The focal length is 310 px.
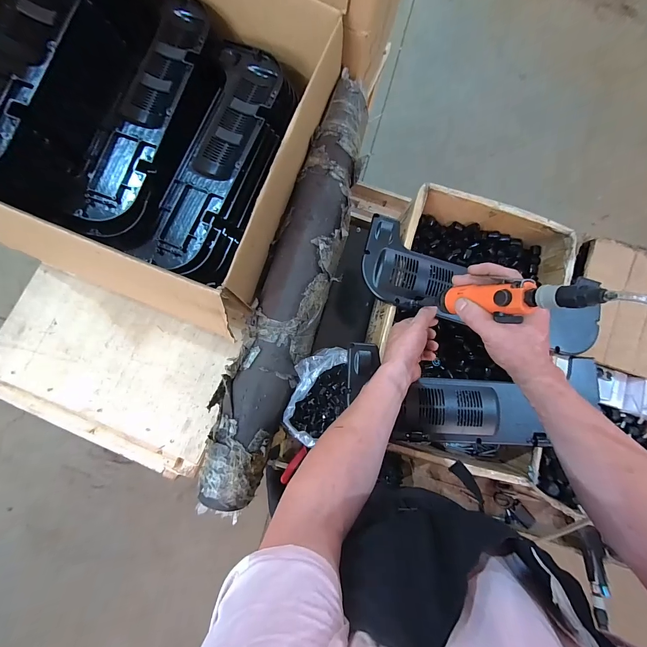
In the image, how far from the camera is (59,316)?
2.262 feet

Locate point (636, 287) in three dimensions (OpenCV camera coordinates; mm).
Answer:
(667, -76, 651)

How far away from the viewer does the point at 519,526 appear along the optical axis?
0.734 meters

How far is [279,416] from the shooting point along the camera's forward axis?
0.551 metres

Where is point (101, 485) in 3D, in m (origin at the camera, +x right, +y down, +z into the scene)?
(-0.897, 0.657, 1.236)

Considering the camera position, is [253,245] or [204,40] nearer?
[253,245]

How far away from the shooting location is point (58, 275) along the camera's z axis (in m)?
0.687

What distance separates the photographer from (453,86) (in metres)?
1.648

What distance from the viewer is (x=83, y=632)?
118.0cm

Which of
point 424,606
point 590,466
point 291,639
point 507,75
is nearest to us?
point 291,639

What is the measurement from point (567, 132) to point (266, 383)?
2.077 meters

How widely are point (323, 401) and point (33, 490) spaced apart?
4.907ft

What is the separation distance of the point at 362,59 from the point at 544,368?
26.48 inches

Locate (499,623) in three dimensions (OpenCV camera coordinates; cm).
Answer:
(13.1, 22.3, 22.7)

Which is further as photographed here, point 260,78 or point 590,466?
point 260,78

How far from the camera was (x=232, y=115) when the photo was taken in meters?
0.602

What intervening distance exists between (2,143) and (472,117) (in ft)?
6.470

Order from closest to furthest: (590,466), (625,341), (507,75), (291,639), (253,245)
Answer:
(291,639), (590,466), (253,245), (625,341), (507,75)

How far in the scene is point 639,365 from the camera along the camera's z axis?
655 mm

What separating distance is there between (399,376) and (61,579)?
1.534 m

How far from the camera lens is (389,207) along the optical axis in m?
0.833

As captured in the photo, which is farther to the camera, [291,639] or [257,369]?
[257,369]

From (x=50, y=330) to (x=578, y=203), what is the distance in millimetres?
2260
